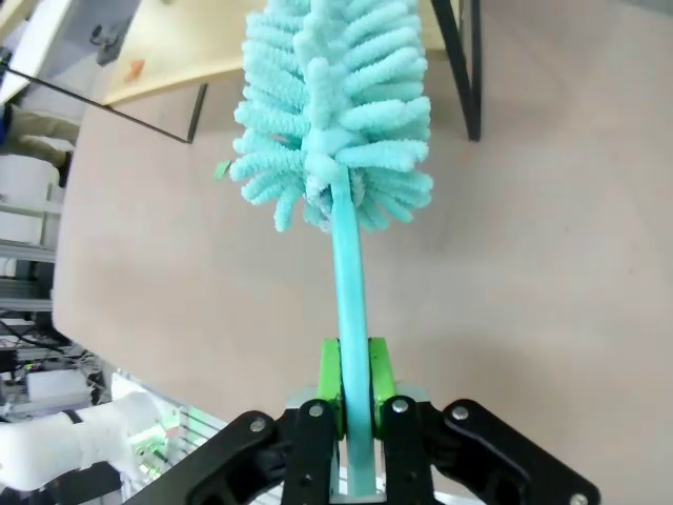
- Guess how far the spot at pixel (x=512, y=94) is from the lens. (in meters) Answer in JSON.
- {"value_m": 0.345}
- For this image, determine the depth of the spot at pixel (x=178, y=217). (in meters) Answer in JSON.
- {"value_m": 0.516}
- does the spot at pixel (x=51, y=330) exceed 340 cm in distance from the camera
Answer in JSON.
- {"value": false}
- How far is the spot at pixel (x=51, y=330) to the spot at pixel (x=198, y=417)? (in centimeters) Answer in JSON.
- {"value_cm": 179.5}
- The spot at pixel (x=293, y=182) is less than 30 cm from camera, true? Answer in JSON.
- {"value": true}
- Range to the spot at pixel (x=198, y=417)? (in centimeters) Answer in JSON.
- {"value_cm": 65.8}
